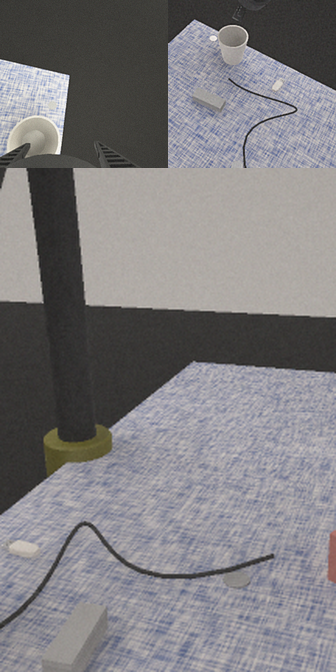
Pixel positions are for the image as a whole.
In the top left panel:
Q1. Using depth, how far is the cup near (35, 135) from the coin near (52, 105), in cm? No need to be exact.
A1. 7 centimetres

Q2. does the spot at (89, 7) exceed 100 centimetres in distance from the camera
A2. yes

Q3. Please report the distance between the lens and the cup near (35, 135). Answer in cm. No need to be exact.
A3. 24 centimetres

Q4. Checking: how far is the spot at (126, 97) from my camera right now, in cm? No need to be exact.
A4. 144 centimetres

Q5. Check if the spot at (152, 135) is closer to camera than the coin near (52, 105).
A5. no

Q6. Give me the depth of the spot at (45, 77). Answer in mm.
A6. 305 millimetres

